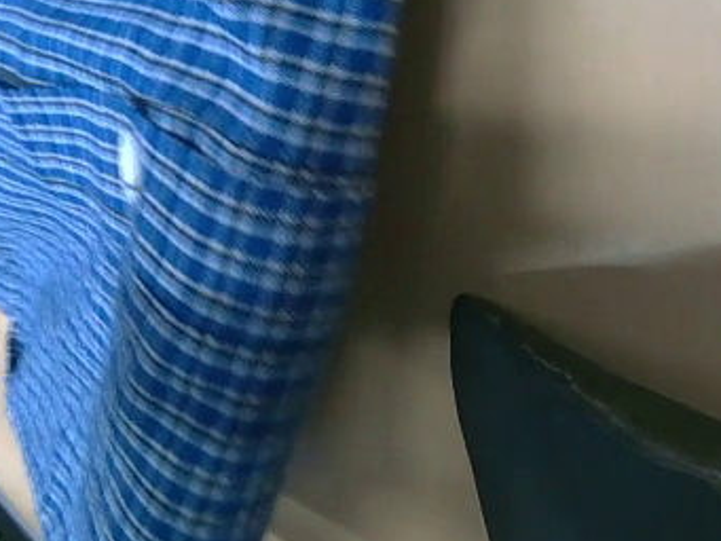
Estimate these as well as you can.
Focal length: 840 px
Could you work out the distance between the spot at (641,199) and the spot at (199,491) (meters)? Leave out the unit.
0.083

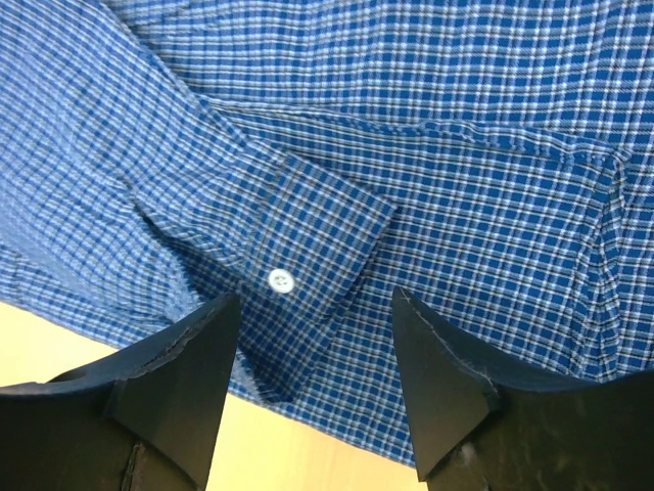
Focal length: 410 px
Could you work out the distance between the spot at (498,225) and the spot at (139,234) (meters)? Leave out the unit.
0.177

